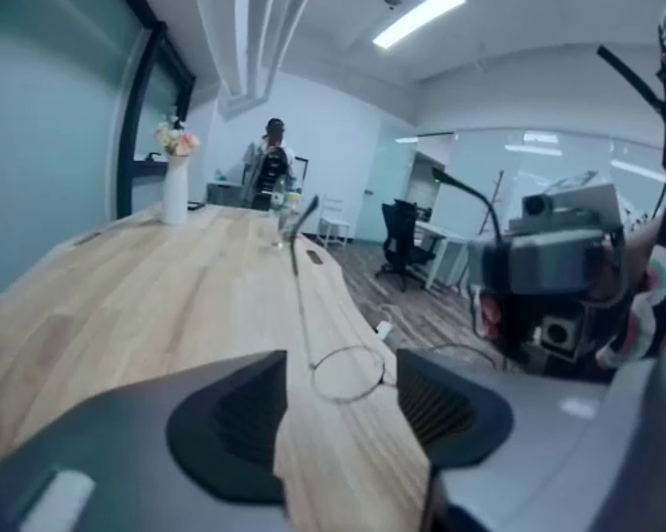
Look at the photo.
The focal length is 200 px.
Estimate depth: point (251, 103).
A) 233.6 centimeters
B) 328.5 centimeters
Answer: A
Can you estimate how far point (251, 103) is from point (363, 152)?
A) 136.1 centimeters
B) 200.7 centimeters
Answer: B
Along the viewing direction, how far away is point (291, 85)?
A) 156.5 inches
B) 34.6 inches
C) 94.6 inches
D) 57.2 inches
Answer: C
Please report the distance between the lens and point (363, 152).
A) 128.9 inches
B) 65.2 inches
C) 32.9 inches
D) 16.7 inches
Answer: A
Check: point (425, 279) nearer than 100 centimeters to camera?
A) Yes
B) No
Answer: B
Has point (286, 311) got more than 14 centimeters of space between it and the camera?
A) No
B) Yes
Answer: B
